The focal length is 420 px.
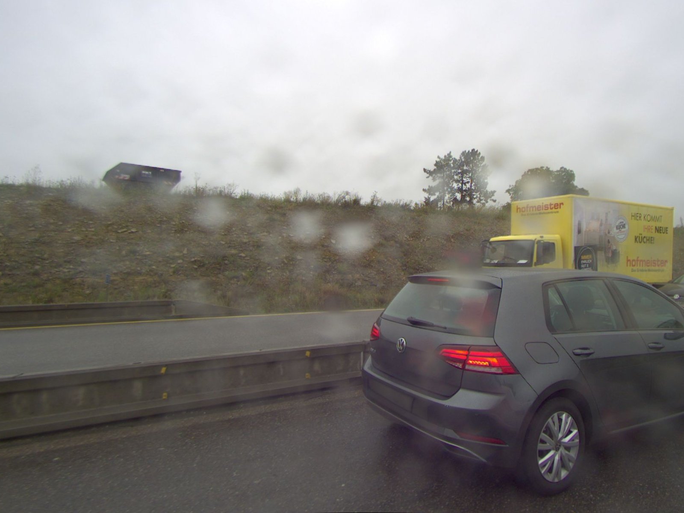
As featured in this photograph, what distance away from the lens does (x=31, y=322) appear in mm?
9738

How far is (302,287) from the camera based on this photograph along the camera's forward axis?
17905 mm

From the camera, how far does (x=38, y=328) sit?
29.9 ft

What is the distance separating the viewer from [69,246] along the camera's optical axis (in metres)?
18.1

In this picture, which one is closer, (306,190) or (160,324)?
(160,324)

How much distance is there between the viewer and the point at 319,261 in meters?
22.1

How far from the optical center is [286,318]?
34.7 ft

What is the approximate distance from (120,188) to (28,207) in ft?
16.3

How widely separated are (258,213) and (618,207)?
60.1 feet

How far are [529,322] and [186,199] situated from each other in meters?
24.4

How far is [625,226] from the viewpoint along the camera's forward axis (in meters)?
14.7

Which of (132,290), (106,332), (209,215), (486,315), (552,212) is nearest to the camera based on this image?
(486,315)

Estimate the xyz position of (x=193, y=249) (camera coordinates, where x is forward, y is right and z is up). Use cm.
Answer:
(2015, -691, 29)

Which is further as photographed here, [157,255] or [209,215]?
[209,215]

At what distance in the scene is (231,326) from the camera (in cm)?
935

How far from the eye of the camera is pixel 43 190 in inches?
856

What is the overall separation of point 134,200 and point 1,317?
46.4ft

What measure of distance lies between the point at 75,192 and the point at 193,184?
5.89m

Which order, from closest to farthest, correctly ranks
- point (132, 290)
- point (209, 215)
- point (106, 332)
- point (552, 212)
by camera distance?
point (106, 332) < point (552, 212) < point (132, 290) < point (209, 215)

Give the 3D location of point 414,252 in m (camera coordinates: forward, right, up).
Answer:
(25.99, 4.57, 0.24)

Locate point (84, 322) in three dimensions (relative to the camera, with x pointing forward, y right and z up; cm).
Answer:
(1025, -599, -148)

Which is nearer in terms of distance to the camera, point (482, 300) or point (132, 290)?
point (482, 300)

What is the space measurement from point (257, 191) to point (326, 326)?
21972 mm
